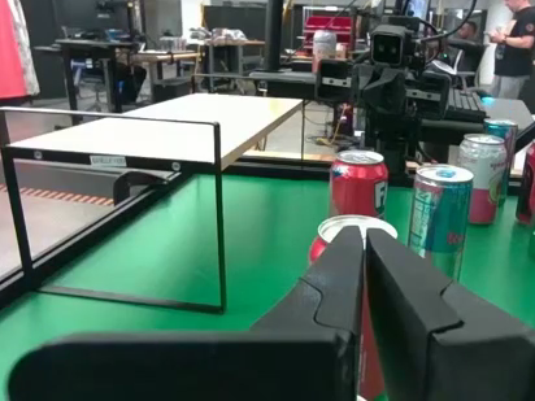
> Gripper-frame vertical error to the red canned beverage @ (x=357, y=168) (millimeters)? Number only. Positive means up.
-96
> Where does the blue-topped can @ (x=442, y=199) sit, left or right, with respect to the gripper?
right
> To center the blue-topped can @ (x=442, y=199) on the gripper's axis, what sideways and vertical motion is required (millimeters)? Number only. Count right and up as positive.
(92, -95)
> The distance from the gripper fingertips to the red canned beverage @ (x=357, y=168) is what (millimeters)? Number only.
346
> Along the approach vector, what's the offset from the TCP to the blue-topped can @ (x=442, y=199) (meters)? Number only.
0.245
